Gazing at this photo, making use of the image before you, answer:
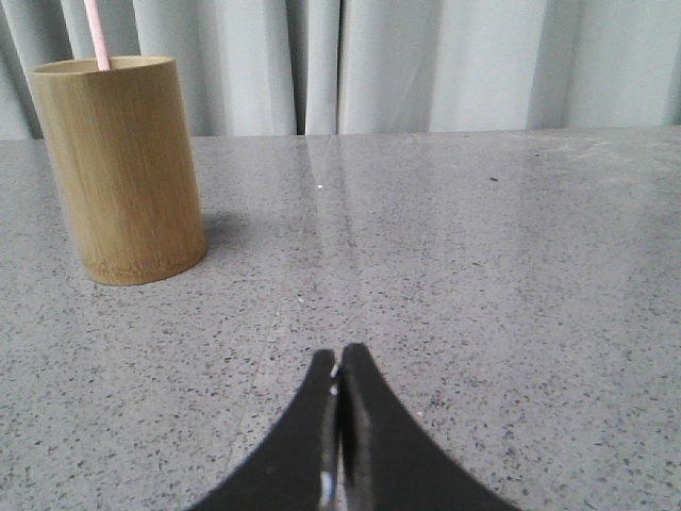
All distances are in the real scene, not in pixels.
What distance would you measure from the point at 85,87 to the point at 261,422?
0.193 metres

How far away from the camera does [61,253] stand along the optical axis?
375mm

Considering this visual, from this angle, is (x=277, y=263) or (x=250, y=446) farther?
(x=277, y=263)

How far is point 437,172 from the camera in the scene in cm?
51.4

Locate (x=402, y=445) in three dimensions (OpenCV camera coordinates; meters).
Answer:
(0.009, 0.029, 0.074)

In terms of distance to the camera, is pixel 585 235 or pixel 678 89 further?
pixel 678 89

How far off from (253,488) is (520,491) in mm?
152

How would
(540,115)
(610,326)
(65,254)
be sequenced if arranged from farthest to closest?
(540,115)
(65,254)
(610,326)

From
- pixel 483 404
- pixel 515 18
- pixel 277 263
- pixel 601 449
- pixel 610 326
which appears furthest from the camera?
pixel 515 18

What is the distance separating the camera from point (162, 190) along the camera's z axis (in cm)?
31.5

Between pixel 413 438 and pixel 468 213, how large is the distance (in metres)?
0.358

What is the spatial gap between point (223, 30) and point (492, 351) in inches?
21.33

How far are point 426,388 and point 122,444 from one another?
0.422 ft

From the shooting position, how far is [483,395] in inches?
9.04

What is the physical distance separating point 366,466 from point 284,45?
632 millimetres

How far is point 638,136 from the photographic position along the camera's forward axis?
604 mm

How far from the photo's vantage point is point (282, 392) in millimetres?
236

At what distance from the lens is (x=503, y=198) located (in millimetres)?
445

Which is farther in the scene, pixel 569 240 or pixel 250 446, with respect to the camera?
pixel 569 240

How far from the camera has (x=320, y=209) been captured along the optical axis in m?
0.440

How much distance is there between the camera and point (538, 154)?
0.556m

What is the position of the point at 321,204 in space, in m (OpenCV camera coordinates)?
(-0.013, -0.033, 0.447)

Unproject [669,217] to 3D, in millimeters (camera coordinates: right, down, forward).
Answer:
(248, -19, 395)
